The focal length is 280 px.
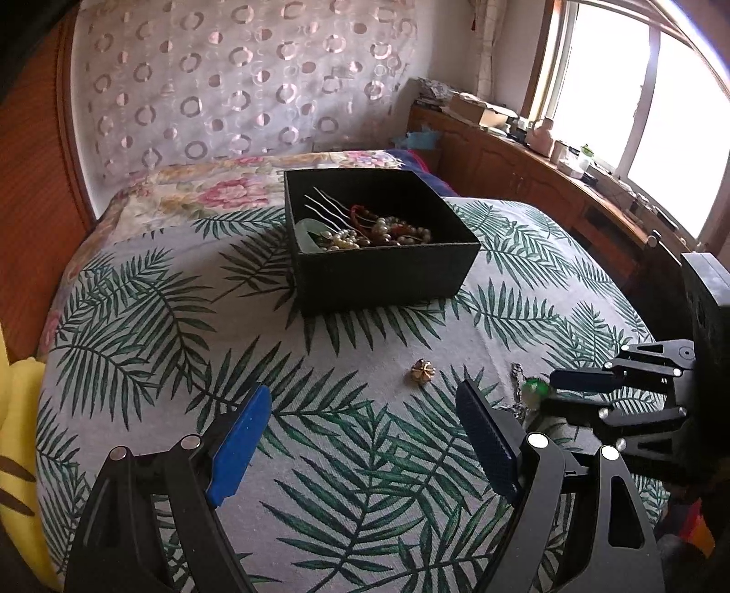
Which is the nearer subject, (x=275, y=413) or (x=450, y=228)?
(x=275, y=413)

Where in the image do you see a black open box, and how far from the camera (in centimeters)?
(382,268), 17.4 centimeters

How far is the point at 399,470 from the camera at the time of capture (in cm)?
13.3

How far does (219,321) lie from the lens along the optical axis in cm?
18.0

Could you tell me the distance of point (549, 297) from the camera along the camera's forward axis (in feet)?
0.814

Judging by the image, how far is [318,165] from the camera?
1.092 metres

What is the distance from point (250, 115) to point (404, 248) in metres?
1.915

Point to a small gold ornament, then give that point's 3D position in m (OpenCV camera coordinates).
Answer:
(422, 371), at (0.036, 0.038, 0.171)

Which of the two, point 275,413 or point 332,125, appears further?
point 332,125

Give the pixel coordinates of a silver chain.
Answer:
(532, 390)

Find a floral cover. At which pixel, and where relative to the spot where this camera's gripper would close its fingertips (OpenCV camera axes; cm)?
[220,186], offset (-55.2, -51.0, 76.7)

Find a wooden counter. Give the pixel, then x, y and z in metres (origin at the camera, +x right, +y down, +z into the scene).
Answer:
(570, 192), at (0.953, -0.548, 0.956)

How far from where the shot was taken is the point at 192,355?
15.9 centimetres

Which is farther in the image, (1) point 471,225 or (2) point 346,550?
(1) point 471,225

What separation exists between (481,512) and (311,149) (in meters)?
2.155

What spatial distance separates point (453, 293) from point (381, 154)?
130.6cm

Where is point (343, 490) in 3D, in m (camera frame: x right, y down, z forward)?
(-0.011, 0.092, 0.123)

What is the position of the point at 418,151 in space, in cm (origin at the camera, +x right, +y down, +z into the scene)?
(34.9, -103.5, 159.1)

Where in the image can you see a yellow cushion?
(17, 455)

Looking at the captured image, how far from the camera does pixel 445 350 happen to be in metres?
0.190

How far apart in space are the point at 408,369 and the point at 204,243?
0.216 metres

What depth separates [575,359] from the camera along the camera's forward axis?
197 millimetres

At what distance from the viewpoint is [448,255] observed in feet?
0.599
